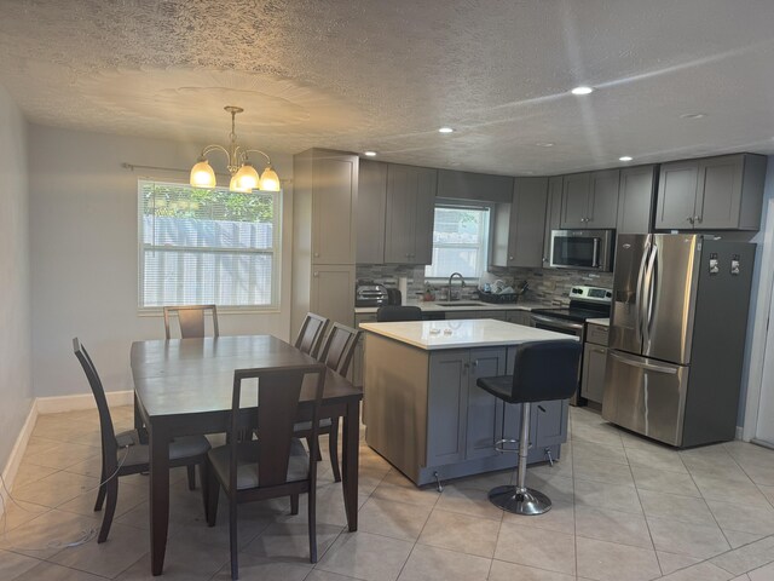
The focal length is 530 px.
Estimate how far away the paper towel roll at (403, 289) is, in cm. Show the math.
Opposite edges: (402, 276), (402, 305)
Real size ≈ 31.2 cm
Apparent size = 305 − 276 = 29 px
Depth = focal length × real size / apparent size = 530 × 31.2 / 29 = 570.2 cm
